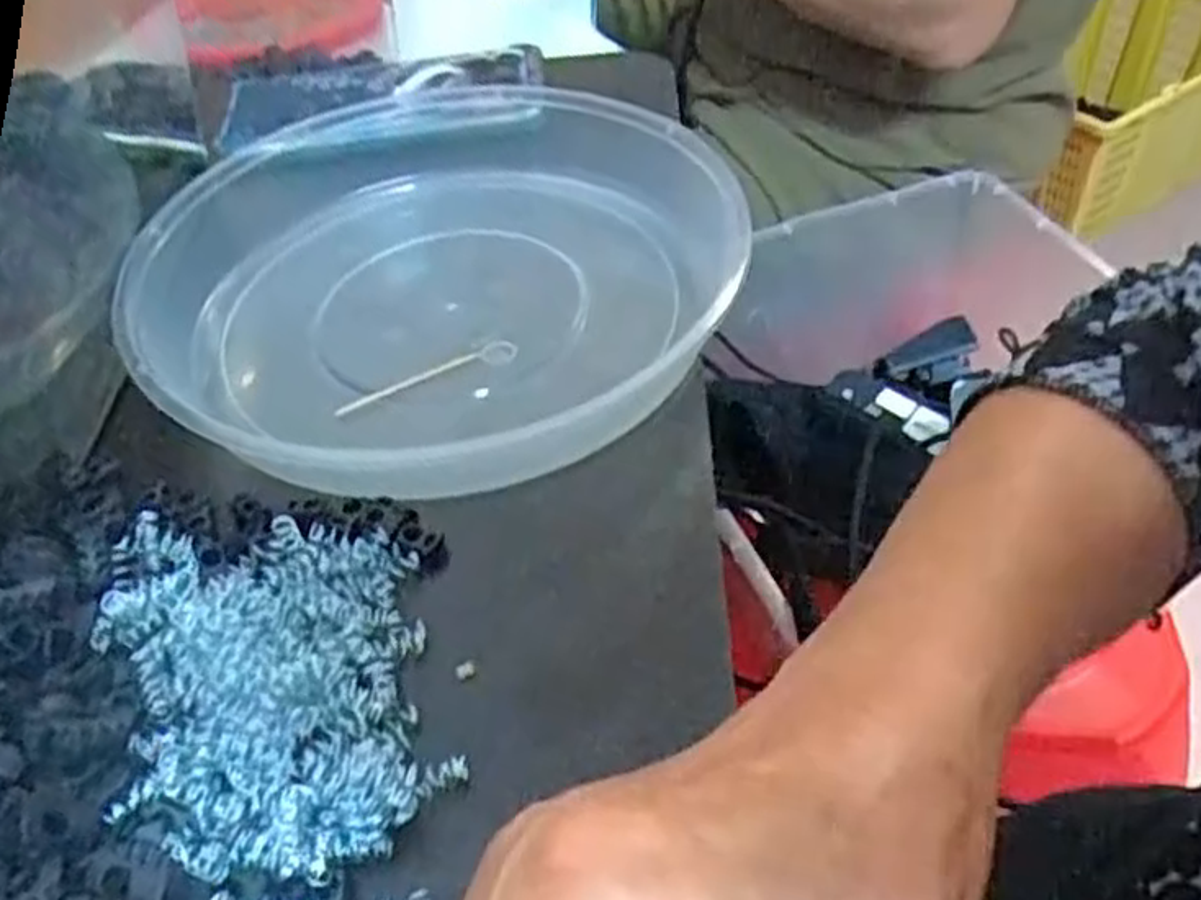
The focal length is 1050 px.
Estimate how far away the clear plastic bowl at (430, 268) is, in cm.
41.8
